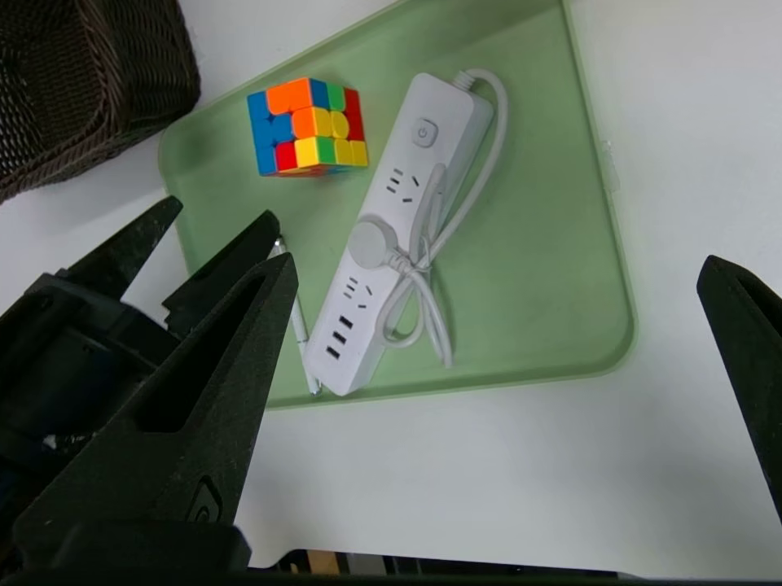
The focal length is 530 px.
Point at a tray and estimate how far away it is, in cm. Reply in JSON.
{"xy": [530, 275], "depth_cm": 35.3}
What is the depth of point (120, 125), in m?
0.376
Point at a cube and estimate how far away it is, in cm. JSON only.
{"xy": [305, 112], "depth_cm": 34.4}
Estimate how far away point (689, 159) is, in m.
0.302
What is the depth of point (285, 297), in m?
0.115
